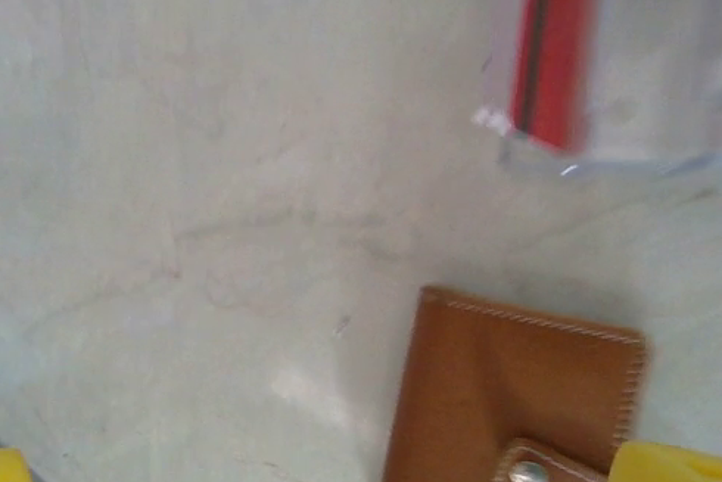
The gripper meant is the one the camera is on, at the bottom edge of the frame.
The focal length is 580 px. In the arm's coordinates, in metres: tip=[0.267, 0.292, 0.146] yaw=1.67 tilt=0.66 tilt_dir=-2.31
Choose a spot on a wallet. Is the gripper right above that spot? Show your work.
Wallet: pixel (516, 404)
Spot straight below the gripper: (473, 365)
Error right in the image ≈ 0.013 m
Error up in the image ≈ -0.012 m
Image right, in the arm's axes = (cos(yaw), sin(yaw)) = (cos(1.67), sin(1.67)) = (-0.099, 0.995)
Image up, in the arm's axes = (-sin(yaw), cos(yaw)) = (-0.995, -0.099)
Move = error right × image right + error up × image up = 0.013 × (-0.099, 0.995) + (-0.012) × (-0.995, -0.099) = (0.011, 0.014) m
New position = tip + move = (0.267, 0.292) + (0.011, 0.014) = (0.278, 0.306) m
Length of the move = √(0.011² + 0.014²) = 0.018 m
Lined up (within 0.02 m)? 0.018 < 0.02, so yes
